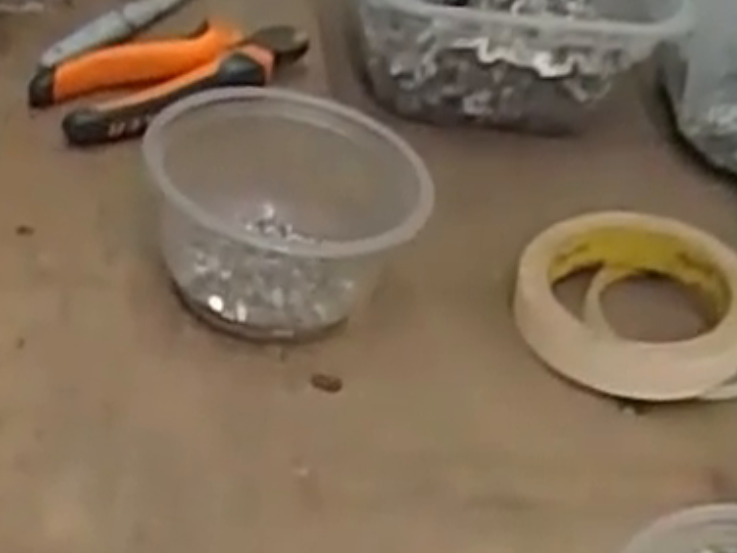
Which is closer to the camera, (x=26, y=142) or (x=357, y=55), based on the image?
(x=26, y=142)

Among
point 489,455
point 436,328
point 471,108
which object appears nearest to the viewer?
point 489,455

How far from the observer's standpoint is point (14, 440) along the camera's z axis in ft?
1.70

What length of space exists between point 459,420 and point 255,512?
4.00 inches

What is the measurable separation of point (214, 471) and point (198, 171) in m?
0.15

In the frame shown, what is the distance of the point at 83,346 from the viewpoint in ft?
1.84

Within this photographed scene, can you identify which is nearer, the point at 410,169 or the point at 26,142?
the point at 410,169

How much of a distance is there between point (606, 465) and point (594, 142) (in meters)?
0.24

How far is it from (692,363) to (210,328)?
0.636 ft

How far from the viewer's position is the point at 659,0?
0.79 metres

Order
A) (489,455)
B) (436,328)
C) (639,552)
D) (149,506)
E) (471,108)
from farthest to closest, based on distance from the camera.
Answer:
(471,108)
(436,328)
(489,455)
(149,506)
(639,552)

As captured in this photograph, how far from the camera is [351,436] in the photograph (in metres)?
0.56

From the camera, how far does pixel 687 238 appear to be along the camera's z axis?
0.65 m

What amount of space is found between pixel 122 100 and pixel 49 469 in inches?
8.81

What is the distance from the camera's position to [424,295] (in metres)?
0.63

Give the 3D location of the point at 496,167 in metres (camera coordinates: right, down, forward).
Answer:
(0.065, -0.055, 0.742)

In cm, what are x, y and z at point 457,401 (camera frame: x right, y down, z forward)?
(3.5, 5.0, 58.4)

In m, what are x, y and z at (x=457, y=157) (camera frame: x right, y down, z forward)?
(0.045, -0.060, 0.737)

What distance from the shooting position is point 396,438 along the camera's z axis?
55.8cm

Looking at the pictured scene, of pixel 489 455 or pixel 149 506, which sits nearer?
pixel 149 506

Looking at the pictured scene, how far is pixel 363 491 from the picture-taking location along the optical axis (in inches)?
21.04

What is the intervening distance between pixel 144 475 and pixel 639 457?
19.5 centimetres

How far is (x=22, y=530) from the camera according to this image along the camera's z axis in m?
0.49
